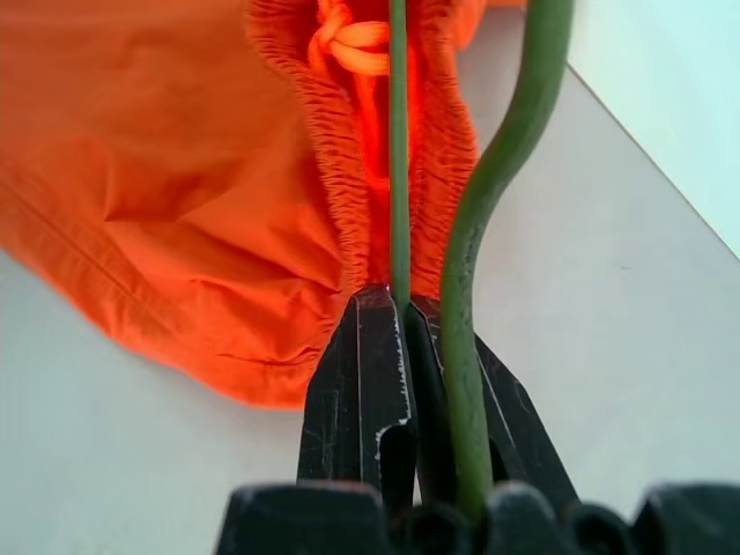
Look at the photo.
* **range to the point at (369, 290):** 8.4 cm
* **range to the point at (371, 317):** 7.4 cm
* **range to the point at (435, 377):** 6.6 cm
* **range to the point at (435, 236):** 10.5 cm
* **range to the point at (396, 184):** 9.2 cm
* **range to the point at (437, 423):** 6.3 cm
